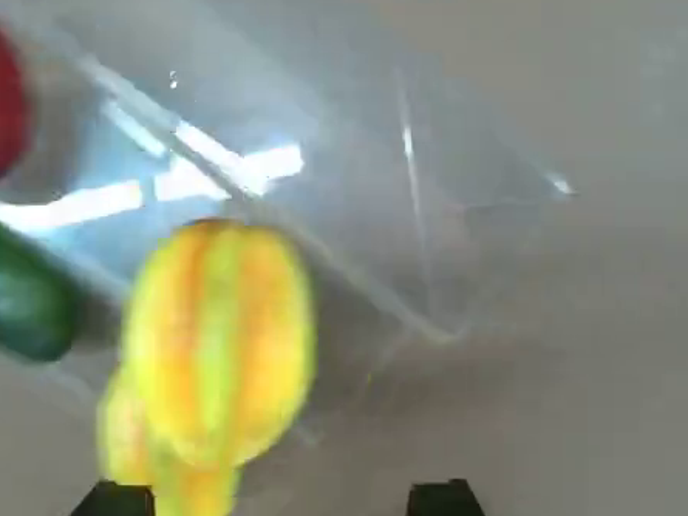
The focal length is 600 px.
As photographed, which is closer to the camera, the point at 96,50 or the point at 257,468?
the point at 96,50

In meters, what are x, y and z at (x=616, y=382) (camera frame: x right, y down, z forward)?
(0.182, 0.084, 0.399)

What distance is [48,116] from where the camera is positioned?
35.5 centimetres

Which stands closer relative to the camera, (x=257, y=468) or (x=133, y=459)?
(x=133, y=459)

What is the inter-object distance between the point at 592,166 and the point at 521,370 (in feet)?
0.452

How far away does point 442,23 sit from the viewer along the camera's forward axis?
0.374m

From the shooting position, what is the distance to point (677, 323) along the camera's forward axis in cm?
40.0

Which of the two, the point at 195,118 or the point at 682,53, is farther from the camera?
the point at 682,53

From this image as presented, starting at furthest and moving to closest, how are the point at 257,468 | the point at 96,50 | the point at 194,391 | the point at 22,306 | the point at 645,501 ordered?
the point at 645,501 → the point at 257,468 → the point at 96,50 → the point at 22,306 → the point at 194,391

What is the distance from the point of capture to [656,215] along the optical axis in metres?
0.394

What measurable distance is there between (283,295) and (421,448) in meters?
0.204

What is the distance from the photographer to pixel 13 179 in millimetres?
356

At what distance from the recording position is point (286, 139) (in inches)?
14.54

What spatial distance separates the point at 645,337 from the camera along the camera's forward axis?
0.399 meters

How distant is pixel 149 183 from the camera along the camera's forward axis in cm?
36.3

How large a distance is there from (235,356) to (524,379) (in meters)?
0.238

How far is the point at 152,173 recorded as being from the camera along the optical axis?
363 millimetres

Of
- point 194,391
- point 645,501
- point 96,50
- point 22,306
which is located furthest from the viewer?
point 645,501

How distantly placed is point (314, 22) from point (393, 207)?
12.0cm

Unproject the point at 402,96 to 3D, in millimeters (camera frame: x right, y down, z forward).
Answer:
(35, -98, 374)

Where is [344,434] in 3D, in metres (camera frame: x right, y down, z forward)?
(0.000, 0.116, 0.384)

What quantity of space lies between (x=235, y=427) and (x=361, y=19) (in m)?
0.257

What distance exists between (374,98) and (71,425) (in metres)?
0.280
